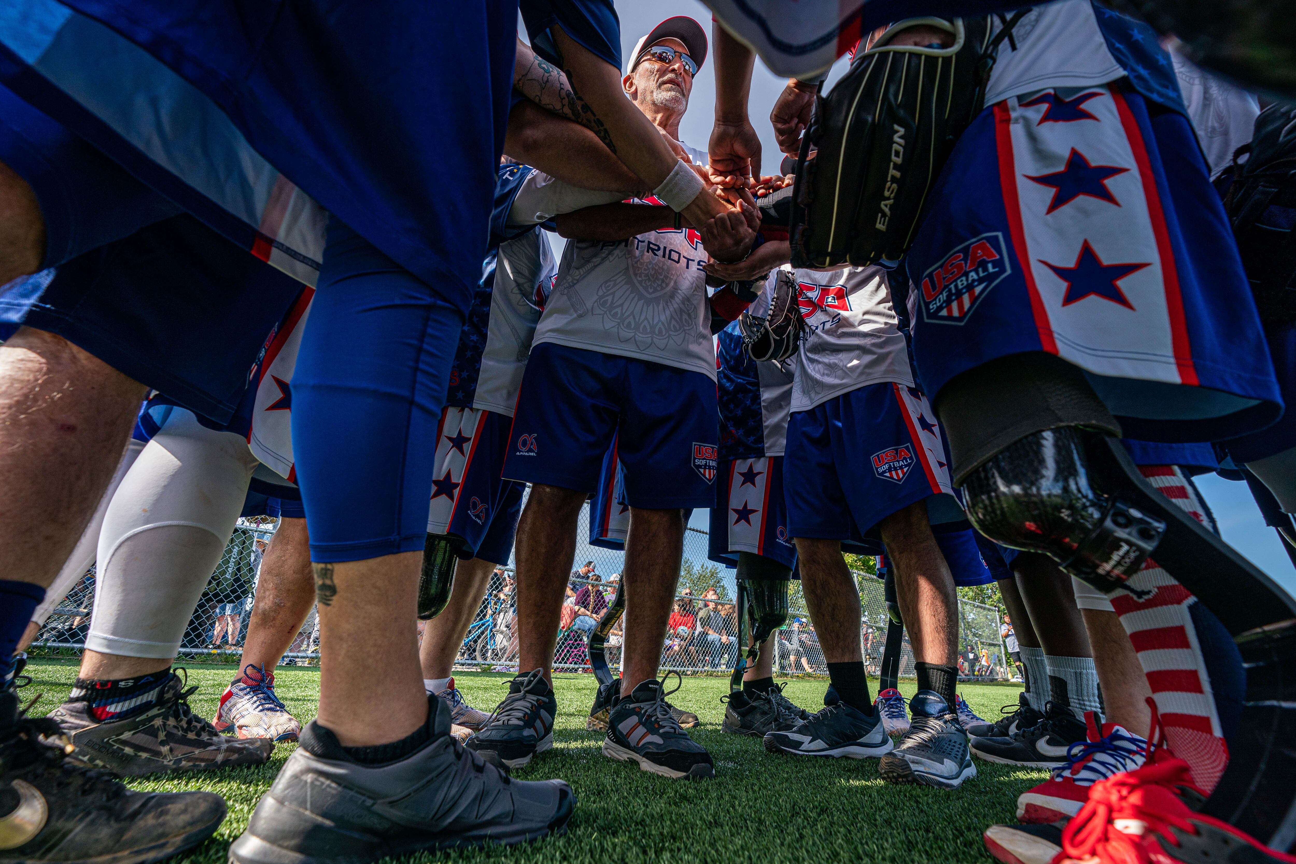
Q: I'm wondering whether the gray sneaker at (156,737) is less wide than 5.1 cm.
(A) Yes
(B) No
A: B
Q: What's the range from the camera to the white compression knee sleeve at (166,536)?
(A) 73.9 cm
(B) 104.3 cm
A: B
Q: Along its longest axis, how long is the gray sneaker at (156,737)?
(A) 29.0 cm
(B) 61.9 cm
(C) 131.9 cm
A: A
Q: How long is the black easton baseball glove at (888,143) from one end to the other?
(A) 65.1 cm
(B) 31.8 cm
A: B
